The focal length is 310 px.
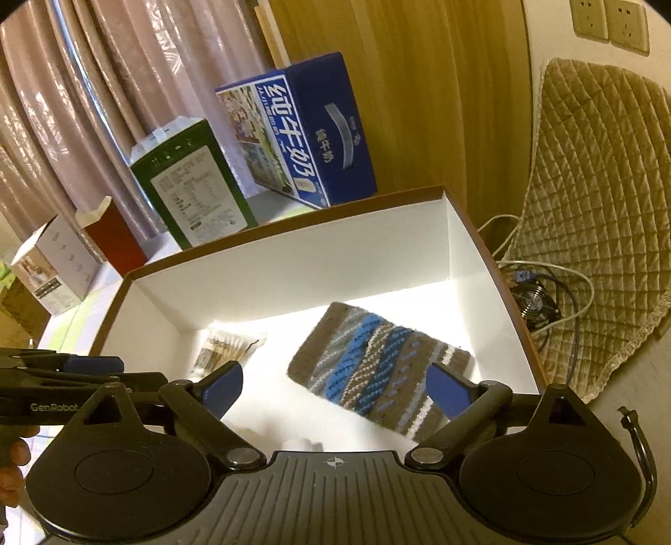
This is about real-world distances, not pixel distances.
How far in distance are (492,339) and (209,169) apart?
0.412m

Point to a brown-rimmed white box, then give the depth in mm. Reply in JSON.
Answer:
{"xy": [294, 268], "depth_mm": 303}

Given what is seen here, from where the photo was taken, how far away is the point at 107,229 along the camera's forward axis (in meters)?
0.466

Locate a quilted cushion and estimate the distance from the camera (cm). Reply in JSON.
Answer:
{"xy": [596, 210], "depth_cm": 39.8}

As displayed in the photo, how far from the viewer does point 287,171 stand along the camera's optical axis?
472mm

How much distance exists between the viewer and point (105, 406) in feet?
0.216

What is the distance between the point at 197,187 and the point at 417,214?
1.045 ft

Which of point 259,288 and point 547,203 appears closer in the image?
point 259,288

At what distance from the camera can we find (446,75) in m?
0.474

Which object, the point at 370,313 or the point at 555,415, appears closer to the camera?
the point at 555,415

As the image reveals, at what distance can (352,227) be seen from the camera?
0.886ft

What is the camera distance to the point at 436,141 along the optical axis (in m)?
0.572

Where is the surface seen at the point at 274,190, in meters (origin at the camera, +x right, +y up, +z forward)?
(-0.113, 0.191, 0.573)

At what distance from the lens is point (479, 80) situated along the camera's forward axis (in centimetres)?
48.4

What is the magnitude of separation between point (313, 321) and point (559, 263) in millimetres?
549

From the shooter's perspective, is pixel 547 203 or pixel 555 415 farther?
pixel 547 203

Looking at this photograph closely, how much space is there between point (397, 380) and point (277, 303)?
6.30 inches

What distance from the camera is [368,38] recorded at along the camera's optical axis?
0.410 metres

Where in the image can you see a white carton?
[55, 268]

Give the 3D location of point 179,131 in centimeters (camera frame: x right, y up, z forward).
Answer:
(-21.4, 22.1, 35.7)
